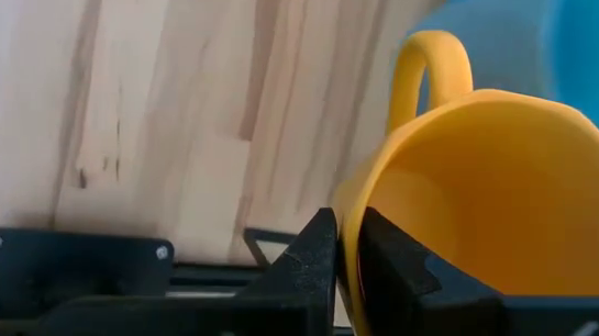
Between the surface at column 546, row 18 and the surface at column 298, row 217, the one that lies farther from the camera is the surface at column 298, row 217.
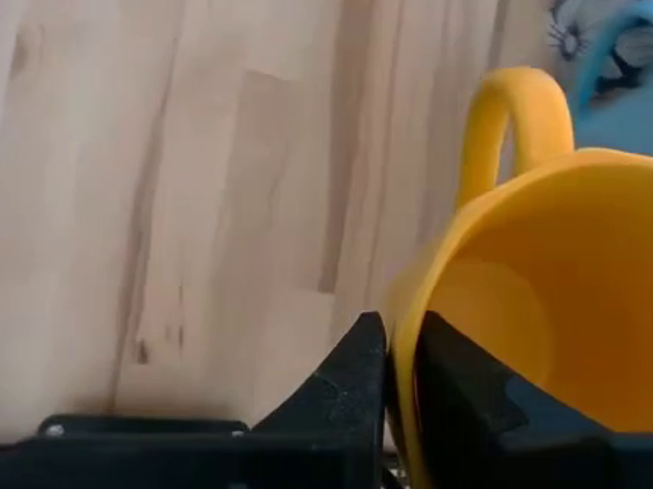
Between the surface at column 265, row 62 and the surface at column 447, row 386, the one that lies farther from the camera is the surface at column 265, row 62.
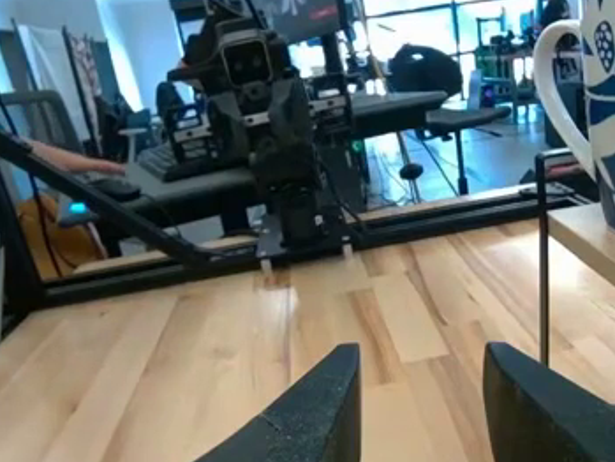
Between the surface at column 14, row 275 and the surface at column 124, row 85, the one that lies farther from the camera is the surface at column 124, row 85.
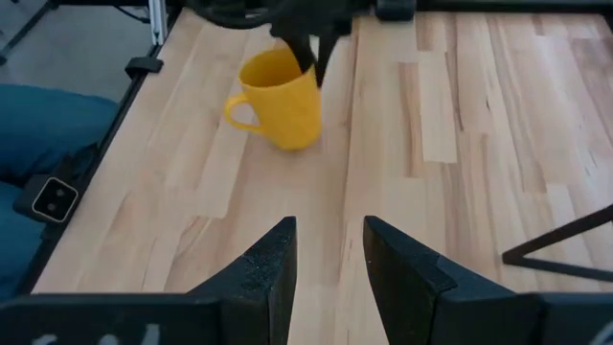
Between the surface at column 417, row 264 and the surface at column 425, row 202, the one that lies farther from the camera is the surface at column 425, row 202.
